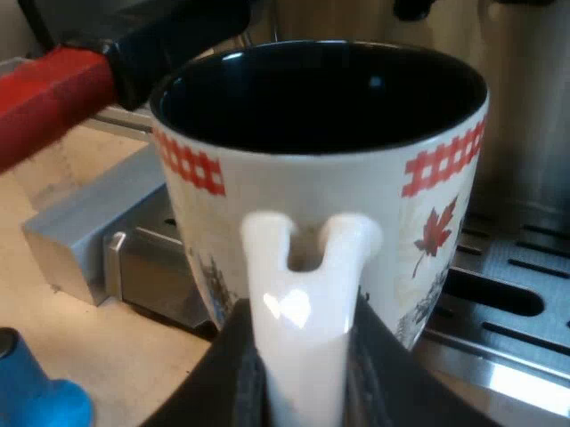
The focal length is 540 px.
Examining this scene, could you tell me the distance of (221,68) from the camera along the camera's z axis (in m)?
0.175

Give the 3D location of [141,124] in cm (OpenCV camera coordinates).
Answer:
(-15.7, -10.3, 56.7)

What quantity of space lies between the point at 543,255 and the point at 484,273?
34 millimetres

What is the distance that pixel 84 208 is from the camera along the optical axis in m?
0.365

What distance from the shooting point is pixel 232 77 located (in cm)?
18.0

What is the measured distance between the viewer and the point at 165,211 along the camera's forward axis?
1.133 feet

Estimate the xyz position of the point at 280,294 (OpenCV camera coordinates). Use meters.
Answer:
(-0.002, 0.013, 0.098)

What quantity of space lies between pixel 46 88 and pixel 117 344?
0.202 m

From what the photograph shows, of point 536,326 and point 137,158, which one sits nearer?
point 536,326

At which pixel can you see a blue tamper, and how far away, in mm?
(32, 396), 251 mm

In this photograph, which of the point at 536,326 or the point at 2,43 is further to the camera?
the point at 2,43

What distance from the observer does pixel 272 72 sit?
18.4 centimetres

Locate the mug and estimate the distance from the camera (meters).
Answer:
(321, 205), 0.111 meters

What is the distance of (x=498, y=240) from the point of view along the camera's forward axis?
0.293 m

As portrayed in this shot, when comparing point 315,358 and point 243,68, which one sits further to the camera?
point 243,68

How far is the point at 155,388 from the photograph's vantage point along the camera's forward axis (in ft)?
0.987

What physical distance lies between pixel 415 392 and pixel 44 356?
311 mm

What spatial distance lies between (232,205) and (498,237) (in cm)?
21.6

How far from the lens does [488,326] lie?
0.816 ft
